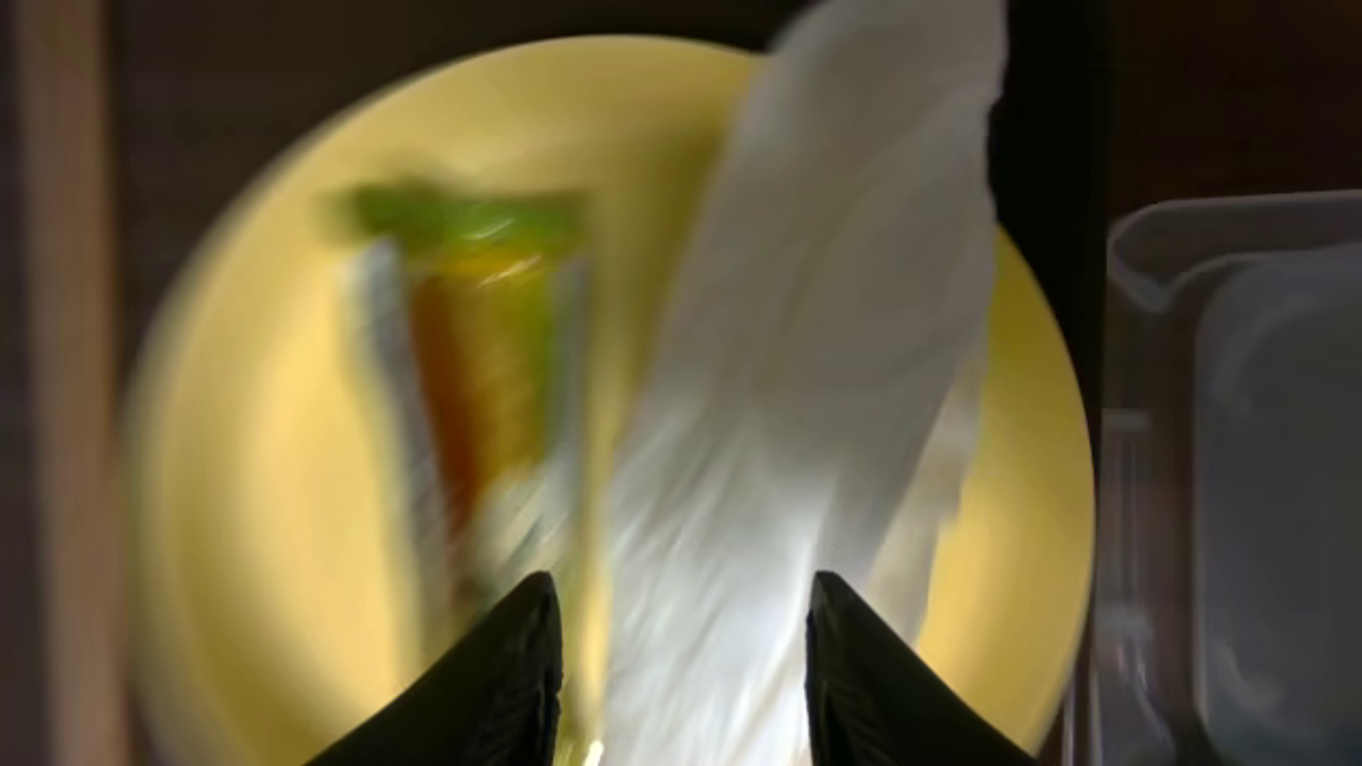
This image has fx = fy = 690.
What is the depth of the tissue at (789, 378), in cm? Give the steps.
Physical span: about 6.8 cm
Edge pixels: (659, 340), (971, 432)
Span in the image = sqrt((971 - 659)^2 + (432 - 340)^2) = 325 px
Depth = focal length * physical span / span in the image = 690 * 6.8 / 325 = 14.4 cm
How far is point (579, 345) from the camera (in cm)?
14.6
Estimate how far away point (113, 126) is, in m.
0.151
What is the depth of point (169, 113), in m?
0.151
